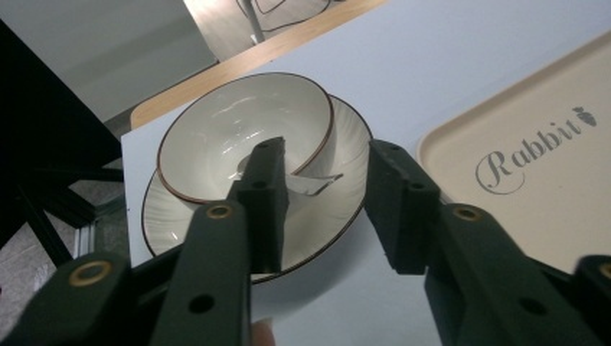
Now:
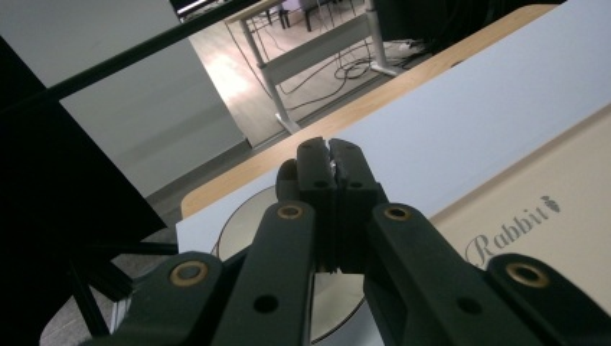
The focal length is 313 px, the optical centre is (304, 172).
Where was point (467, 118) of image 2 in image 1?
[482, 20]
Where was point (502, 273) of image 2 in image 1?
on the gripper
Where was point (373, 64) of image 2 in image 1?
out of view
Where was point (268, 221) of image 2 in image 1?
on the gripper
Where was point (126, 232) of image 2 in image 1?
[81, 157]
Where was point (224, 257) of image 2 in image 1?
[167, 166]
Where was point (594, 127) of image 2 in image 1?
out of view
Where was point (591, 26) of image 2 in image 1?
out of view
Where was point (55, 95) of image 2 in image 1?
out of view
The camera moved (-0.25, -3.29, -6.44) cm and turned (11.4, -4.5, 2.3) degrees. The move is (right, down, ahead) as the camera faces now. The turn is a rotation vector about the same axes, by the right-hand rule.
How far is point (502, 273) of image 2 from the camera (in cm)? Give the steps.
In image 1: it moves with the camera, so can't triangulate
Depth by eye ≈ 6.0 cm
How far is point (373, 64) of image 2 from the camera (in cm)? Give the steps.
In image 1: out of view, so can't triangulate
Depth by eye ≈ 207.5 cm
